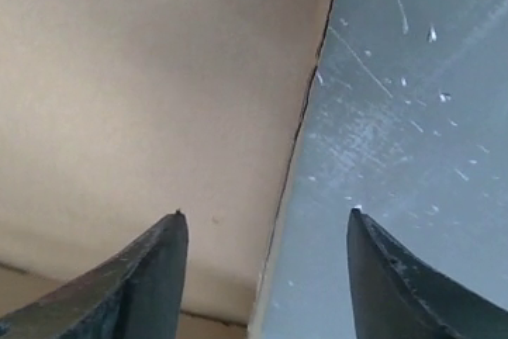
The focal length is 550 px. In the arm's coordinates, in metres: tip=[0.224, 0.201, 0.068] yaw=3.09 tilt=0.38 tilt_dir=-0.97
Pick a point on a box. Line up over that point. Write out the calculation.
Box: pixel (76, 33)
Spot straight below the gripper: (307, 119)
Gap right in the image ≈ -0.083 m
Gap up in the image ≈ 0.026 m
Image right, in the arm's axes = (cos(yaw), sin(yaw)) = (cos(3.09), sin(3.09)) = (-0.999, 0.052)
Image up, in the arm's axes = (-sin(yaw), cos(yaw)) = (-0.052, -0.999)
Move = gap right × image right + gap up × image up = -0.083 × (-0.999, 0.052) + 0.026 × (-0.052, -0.999) = (0.082, -0.030) m
New position = tip + move = (0.224, 0.201) + (0.082, -0.030) = (0.306, 0.171) m
Length of the move = √(0.082² + (-0.030)²) = 0.087 m
Lined up already (within 0.02 m)? 0.087 ≥ 0.02, so no
